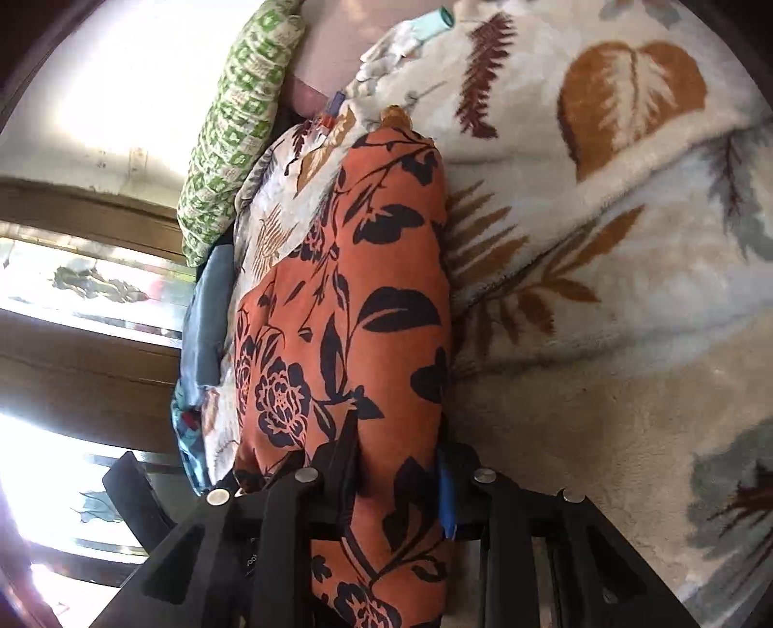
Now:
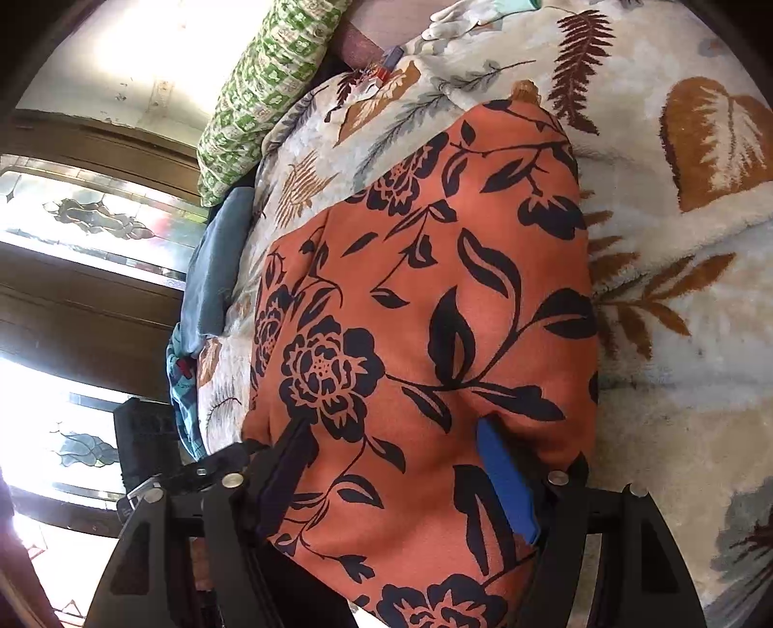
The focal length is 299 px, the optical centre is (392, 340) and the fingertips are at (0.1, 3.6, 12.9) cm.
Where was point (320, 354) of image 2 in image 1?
[278, 389]
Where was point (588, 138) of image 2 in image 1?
[488, 143]
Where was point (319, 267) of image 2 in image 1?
[270, 316]
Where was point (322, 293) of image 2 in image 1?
[273, 338]
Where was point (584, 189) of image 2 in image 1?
[485, 193]
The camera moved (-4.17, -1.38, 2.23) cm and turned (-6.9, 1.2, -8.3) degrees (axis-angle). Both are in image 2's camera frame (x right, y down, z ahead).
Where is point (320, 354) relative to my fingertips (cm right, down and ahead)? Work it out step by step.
Match in image 1: (278, 389)
Lens distortion: too large to triangulate
Depth by eye ≈ 16.2 cm
Right of the camera = (x - centre x) · depth / focal length = (320 - 392) · 16.2 / 299 = -3.9 cm
Down from the camera = (y - centre y) · depth / focal length = (354 - 340) · 16.2 / 299 = 0.8 cm
Offset = (right, down, depth) - fingertips = (-3.9, 0.8, 16.2) - (0.1, 3.6, 12.9) = (-4.0, -2.8, 3.3) cm
Is that point where the fingertips would close? no
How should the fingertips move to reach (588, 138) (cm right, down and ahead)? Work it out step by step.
Match in image 1: (488, 143)
Lens distortion: too large to triangulate
Depth by eye ≈ 12.4 cm
Right of the camera ≈ 12.3 cm
Down from the camera ≈ -12.7 cm
Offset = (right, down, depth) - fingertips = (12.3, -12.7, 12.4) - (0.1, 3.6, 12.9) = (12.2, -16.3, -0.5) cm
Is that point where the fingertips would close? no
